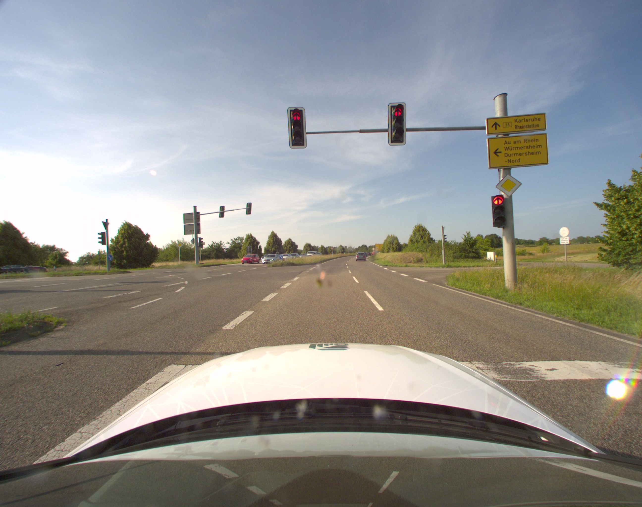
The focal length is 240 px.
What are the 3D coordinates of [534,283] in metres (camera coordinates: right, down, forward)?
(7.51, 1.13, 8.62)

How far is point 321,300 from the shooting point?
25.7 feet

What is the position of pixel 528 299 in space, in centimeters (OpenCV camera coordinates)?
(605, 141, 716)

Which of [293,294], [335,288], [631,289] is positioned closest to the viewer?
[631,289]

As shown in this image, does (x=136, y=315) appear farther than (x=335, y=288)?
No

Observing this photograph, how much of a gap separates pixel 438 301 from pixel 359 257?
3433cm

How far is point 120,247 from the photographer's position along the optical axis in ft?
122

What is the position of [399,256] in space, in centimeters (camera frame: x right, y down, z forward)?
(1028, 57, 3320)

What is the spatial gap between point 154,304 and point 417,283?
10.7 meters

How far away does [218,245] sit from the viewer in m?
77.0

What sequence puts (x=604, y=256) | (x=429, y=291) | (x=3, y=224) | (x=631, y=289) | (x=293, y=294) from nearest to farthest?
(x=631, y=289) < (x=293, y=294) < (x=429, y=291) < (x=604, y=256) < (x=3, y=224)

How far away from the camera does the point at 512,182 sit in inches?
337

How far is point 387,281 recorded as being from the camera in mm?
12837

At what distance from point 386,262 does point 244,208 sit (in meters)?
19.8

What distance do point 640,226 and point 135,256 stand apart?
5183 centimetres

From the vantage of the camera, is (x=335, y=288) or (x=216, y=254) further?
(x=216, y=254)

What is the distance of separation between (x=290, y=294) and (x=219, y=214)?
23.8 meters

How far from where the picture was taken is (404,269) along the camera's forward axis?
2086 cm

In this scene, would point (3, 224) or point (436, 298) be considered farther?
point (3, 224)

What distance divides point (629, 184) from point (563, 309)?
36.4ft

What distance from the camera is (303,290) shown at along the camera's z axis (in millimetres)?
9932

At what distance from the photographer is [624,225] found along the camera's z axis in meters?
10.8

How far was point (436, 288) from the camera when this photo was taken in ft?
33.5
